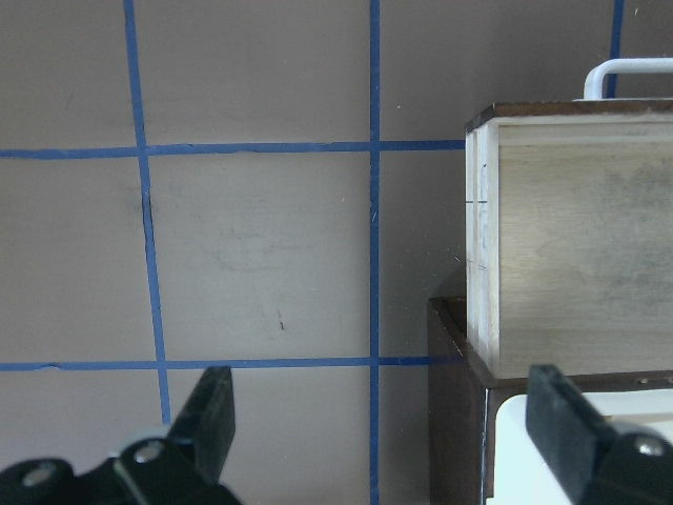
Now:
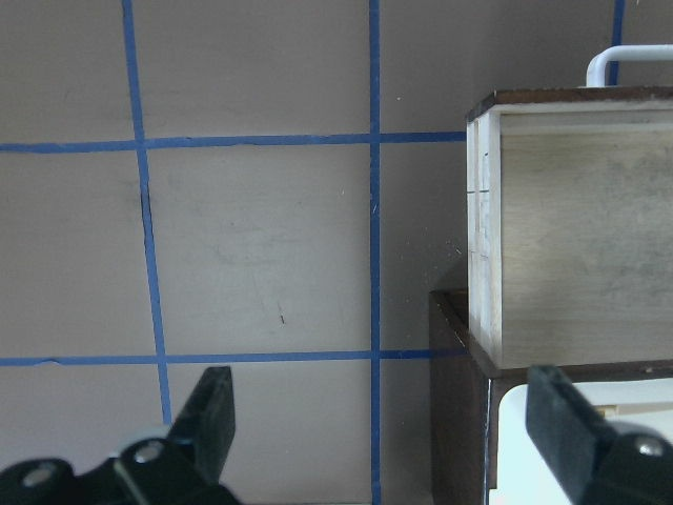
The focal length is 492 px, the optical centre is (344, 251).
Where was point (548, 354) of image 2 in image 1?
[545, 362]
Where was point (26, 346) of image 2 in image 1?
[27, 351]
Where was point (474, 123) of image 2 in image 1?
[473, 134]
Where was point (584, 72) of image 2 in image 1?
[582, 84]
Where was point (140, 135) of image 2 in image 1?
[142, 141]
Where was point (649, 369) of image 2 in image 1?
[644, 380]
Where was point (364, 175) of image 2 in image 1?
[364, 183]
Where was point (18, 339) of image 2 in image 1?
[19, 343]
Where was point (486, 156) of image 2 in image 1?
[484, 167]
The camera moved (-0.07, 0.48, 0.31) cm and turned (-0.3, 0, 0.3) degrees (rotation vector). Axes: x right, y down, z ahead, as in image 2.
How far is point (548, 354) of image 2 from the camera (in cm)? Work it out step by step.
Same point in image 1: (545, 362)
Lens distortion: small
Corrected for the turn = (545, 362) rotated by (0.3, 0, -0.3) degrees = (545, 358)
Shift in y = 358 - 354 = 4 px, too small to triangulate
Depth ≈ 40.6 cm
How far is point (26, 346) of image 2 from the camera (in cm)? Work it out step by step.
Same point in image 1: (27, 351)
Lens distortion: small
Corrected for the turn = (27, 351) rotated by (0.3, 0, -0.3) degrees = (28, 350)
Shift in y = 350 - 346 = 4 px, too small to triangulate
Depth ≈ 53.7 cm
